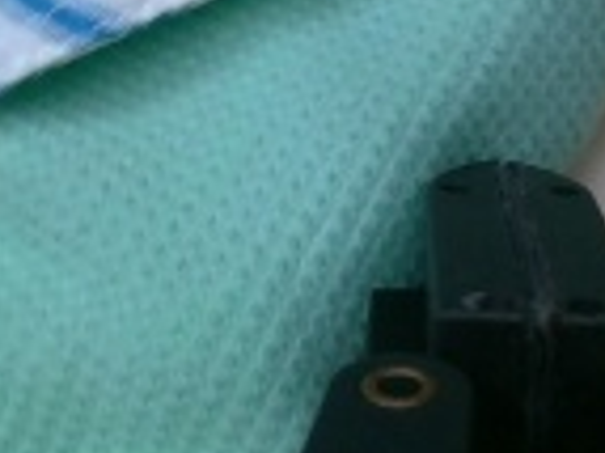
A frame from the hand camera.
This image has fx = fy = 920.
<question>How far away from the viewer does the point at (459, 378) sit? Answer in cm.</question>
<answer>7.1</answer>
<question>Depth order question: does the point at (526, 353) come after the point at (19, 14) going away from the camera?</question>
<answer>Nope</answer>
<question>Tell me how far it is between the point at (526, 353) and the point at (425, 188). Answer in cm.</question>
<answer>2.1</answer>
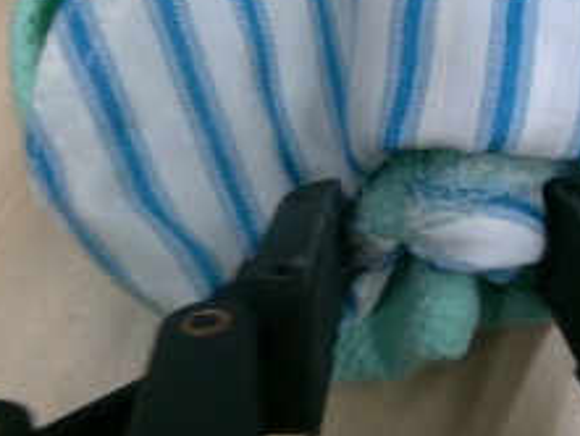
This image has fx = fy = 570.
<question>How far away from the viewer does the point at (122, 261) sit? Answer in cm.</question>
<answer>9.2</answer>
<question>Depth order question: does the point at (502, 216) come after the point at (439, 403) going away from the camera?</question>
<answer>Nope</answer>
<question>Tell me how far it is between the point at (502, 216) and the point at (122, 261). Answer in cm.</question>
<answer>5.7</answer>
